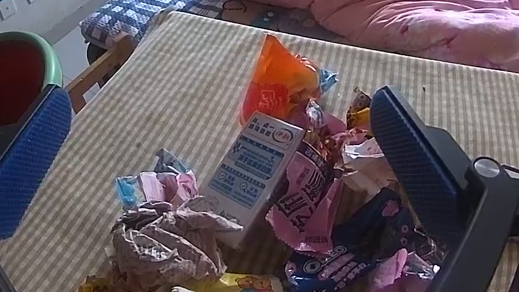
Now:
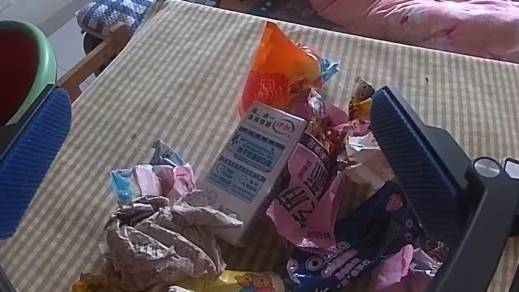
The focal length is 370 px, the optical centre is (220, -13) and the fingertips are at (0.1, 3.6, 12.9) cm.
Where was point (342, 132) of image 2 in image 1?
[339, 141]
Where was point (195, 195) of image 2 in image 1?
[197, 201]
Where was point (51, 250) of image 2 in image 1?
[58, 254]
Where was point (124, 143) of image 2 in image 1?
[129, 151]
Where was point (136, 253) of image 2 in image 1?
[140, 255]
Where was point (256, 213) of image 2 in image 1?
[256, 218]
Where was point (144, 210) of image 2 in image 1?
[148, 214]
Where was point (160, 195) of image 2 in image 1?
[164, 200]
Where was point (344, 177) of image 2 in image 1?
[341, 184]
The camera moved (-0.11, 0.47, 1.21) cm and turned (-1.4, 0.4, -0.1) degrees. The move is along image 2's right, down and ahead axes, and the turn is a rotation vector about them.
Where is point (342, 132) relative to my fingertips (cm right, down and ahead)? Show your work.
Match in image 1: (339, 141)
Lens distortion: too large to triangulate
Depth by eye ≈ 26.7 cm
Right of the camera ≈ 9.7 cm
Down from the camera ≈ 11.5 cm
Offset = (right, down, depth) - fingertips = (9.7, 11.5, 26.7) - (0.1, 3.6, 12.9) = (9.6, 7.9, 13.8) cm
Is that point where the fingertips would close? no
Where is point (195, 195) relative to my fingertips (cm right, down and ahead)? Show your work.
Match in image 1: (197, 201)
Lens distortion: too large to triangulate
Depth by eye ≈ 24.4 cm
Right of the camera ≈ -1.9 cm
Down from the camera ≈ 15.5 cm
Offset = (right, down, depth) - fingertips = (-1.9, 15.5, 24.4) - (0.1, 3.6, 12.9) = (-2.0, 11.9, 11.5) cm
Is that point where the fingertips would close? no
